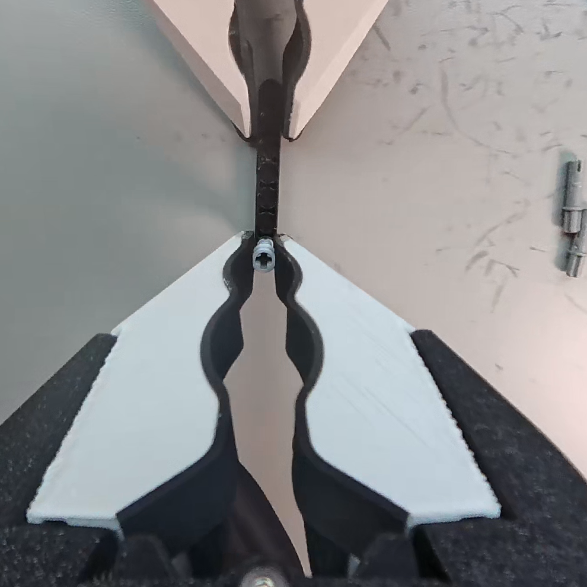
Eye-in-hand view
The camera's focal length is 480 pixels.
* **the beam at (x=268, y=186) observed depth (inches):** 6.2
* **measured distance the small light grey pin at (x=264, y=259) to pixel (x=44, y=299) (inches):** 3.5
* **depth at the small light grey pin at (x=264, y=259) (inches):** 5.5
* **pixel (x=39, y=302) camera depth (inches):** 6.8
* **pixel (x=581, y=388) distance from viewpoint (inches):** 7.4
